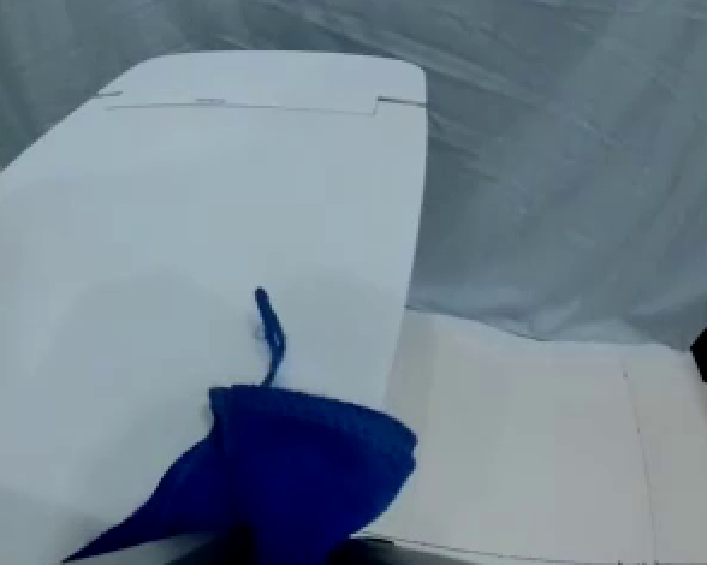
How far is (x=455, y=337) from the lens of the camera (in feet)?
2.685

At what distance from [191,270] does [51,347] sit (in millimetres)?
89

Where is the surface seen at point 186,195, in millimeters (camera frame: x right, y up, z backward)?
(-116, 65, -242)

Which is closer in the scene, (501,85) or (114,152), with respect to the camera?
(114,152)

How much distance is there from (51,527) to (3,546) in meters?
0.028

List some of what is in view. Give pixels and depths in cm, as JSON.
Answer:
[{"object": "lid", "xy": [116, 294], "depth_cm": 17.7}, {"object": "cloth", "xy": [292, 460], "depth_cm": 9.7}]

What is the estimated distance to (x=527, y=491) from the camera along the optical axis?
1.951 feet

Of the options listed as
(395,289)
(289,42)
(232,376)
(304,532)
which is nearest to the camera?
(304,532)

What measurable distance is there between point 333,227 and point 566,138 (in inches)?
22.92

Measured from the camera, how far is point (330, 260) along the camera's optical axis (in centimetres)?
20.8

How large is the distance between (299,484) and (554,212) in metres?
0.746

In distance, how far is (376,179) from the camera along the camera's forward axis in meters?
0.270

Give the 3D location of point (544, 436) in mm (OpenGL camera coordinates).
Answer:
(403, -299, -677)

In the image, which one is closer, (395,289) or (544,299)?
(395,289)

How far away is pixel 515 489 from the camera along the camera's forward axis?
0.596m

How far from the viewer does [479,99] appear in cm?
58.6

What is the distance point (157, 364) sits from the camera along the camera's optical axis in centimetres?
15.2

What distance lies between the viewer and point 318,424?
0.341 ft
